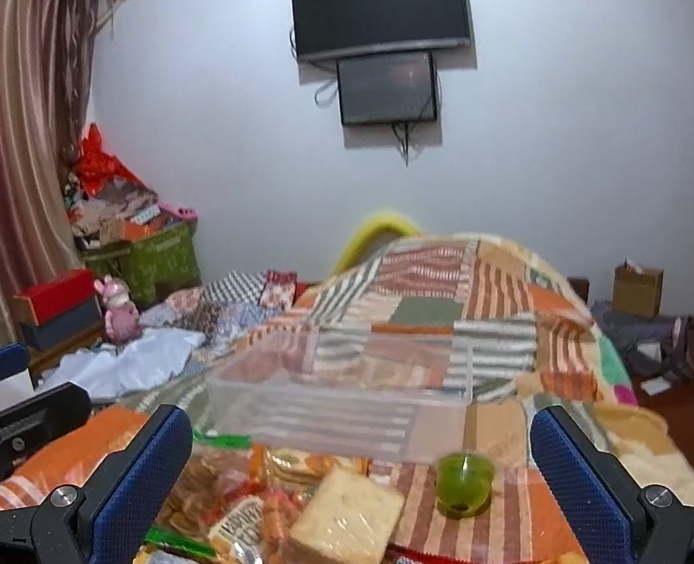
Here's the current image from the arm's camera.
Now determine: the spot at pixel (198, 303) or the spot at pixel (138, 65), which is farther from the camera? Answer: the spot at pixel (138, 65)
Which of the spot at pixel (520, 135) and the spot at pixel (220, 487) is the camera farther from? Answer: the spot at pixel (520, 135)
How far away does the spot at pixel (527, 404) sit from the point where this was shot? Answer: 41 centimeters
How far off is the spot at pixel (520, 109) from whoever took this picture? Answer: 143 centimeters
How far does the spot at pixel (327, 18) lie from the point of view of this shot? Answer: 143 centimeters
